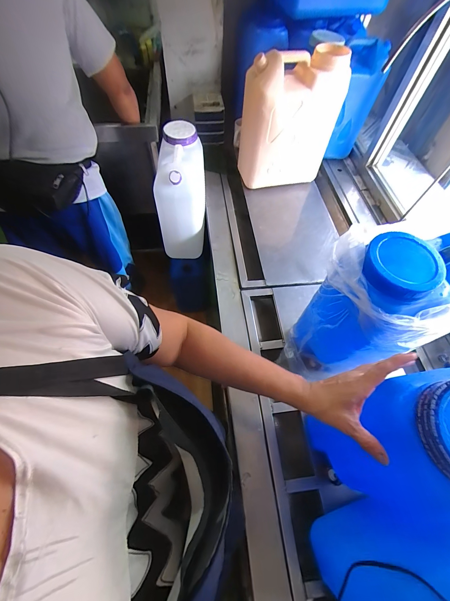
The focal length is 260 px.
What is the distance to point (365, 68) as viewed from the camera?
109.5 centimetres

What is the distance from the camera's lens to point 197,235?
1087 millimetres

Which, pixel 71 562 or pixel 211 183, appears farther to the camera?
pixel 211 183

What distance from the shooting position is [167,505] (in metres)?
0.245

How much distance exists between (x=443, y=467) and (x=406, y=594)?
16.2cm

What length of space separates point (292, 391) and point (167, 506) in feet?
0.691

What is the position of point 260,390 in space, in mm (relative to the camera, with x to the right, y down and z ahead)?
(53, 136, 396)

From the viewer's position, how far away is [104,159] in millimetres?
1053

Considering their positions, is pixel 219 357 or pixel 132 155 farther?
pixel 132 155

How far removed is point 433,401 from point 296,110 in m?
0.982

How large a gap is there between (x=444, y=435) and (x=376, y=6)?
1.599 meters

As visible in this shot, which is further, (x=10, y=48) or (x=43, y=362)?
(x=10, y=48)

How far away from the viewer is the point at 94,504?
6.67 inches

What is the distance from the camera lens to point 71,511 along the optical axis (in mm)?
157

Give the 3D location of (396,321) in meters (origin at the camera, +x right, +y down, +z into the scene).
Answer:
(0.274, 0.033, 0.419)

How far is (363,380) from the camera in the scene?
1.164ft

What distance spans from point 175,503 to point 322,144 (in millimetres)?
1227

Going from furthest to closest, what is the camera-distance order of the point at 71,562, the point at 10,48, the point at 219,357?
the point at 10,48, the point at 219,357, the point at 71,562

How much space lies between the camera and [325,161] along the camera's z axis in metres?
1.329

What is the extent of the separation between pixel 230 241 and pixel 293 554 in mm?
893

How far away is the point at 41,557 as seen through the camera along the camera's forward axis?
13.7 cm

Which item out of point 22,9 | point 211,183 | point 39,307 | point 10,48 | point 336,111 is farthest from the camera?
point 211,183

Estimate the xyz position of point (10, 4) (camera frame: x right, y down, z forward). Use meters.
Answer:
(-0.416, -0.572, 0.510)
